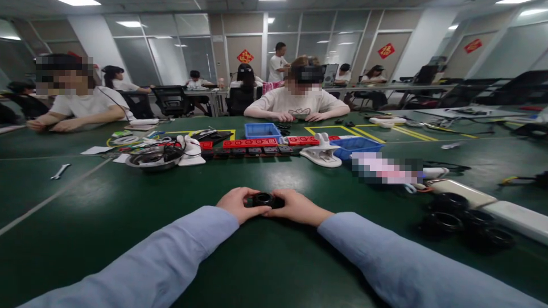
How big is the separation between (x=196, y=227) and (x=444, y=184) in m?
0.561

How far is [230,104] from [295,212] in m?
2.633

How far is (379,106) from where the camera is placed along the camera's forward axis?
409.9 cm

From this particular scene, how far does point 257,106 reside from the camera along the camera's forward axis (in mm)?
1134

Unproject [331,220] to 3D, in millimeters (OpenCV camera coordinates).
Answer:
(88, 140, 295)

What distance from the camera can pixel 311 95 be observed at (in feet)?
4.007

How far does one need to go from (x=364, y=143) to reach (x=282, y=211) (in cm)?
51.4

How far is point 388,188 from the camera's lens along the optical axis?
48.4 centimetres

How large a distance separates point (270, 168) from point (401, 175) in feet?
1.050

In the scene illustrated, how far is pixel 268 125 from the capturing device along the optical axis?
81.4cm

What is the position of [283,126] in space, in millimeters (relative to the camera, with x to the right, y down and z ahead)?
(42, -187, 916)

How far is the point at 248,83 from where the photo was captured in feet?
6.959

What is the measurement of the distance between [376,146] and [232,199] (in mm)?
528

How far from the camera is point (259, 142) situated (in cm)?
62.9

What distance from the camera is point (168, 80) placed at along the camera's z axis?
5391mm

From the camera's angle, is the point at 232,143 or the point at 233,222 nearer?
the point at 233,222

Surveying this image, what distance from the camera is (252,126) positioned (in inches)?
32.24

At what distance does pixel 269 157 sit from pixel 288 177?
0.129m

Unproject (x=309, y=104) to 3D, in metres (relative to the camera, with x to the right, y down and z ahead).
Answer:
(0.225, -0.439, 1.233)
